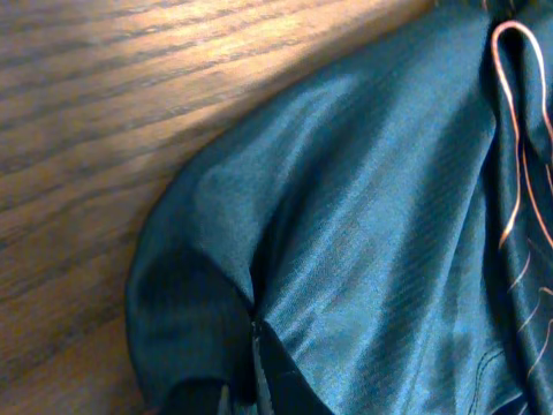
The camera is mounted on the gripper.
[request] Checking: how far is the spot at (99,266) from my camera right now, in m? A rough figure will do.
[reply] 0.08 meters.
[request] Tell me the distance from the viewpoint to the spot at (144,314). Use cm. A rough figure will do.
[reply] 8 centimeters.
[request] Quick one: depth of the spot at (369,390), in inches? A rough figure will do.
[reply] 4 inches.
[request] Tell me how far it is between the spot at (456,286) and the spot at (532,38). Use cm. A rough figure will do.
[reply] 11 centimeters.
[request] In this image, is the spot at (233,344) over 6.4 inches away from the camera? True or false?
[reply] False.
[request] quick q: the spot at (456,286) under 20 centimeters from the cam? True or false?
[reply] True.
